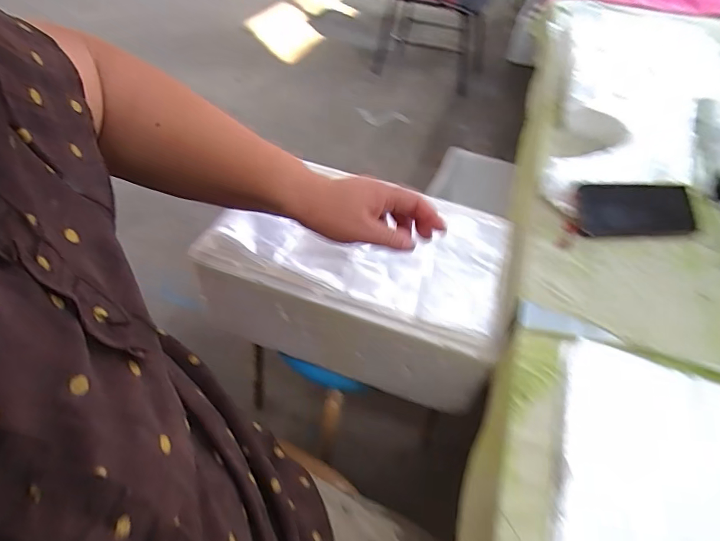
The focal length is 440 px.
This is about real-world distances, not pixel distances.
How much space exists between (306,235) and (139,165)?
231 mm

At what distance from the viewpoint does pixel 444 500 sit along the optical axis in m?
0.964

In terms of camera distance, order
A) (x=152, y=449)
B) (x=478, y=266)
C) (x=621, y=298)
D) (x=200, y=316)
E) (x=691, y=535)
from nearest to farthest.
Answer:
(x=152, y=449)
(x=691, y=535)
(x=621, y=298)
(x=478, y=266)
(x=200, y=316)

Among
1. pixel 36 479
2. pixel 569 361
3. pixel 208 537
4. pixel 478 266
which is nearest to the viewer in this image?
pixel 36 479

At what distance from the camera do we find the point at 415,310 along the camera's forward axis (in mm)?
522

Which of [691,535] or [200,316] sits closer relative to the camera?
[691,535]

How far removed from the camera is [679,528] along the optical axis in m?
0.327

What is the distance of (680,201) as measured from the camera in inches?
23.05

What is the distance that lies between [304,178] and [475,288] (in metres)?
0.270

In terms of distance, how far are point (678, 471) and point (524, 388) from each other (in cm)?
13.0

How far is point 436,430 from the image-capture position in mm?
1006

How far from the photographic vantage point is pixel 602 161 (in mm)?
620

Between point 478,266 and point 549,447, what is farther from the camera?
point 478,266

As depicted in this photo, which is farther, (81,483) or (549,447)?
(549,447)

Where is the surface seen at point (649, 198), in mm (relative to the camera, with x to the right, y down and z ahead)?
(387, -96, 584)

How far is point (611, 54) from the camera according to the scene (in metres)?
0.915

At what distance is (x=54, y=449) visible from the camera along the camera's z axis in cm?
16.4

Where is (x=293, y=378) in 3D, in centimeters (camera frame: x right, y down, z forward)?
(-16.4, 26.4, 107.2)

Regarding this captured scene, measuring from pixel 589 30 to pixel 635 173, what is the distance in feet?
2.151

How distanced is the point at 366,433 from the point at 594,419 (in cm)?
73.6

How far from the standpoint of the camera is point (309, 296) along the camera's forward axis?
54.1 cm

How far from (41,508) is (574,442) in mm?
370

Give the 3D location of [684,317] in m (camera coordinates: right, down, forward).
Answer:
(0.356, 0.051, 0.478)
